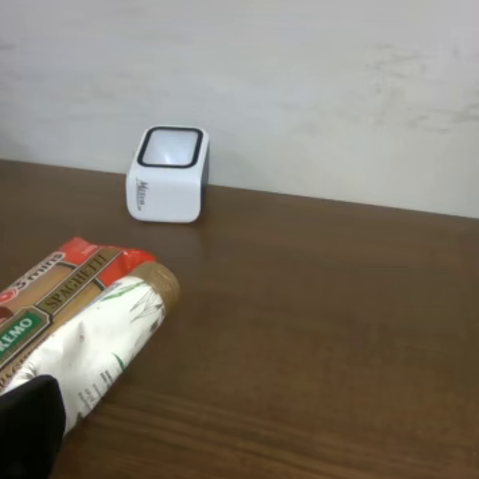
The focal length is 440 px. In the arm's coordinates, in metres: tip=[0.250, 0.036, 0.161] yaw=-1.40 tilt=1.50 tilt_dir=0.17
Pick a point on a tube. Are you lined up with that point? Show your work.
Tube: at (105, 338)
Spot straight below the gripper: below the picture
Error right in the picture ≈ -0.113 m
Error up in the picture ≈ 0.164 m
Picture right, in the arm's axes = (cos(yaw), sin(yaw)) = (cos(-1.40), sin(-1.40)) = (0.170, -0.985)
Picture up, in the arm's axes = (-sin(yaw), cos(yaw)) = (0.985, 0.170)
Move = error right × picture right + error up × picture up = -0.113 × (0.170, -0.985) + 0.164 × (0.985, 0.170) = (0.142, 0.139) m
Goal = tip + move = (0.250, 0.036) + (0.142, 0.139) = (0.392, 0.175) m
Length of the move = √(0.142² + 0.139²) = 0.199 m
Lined up (within 0.02 m)? 0.199 ≥ 0.02, so no
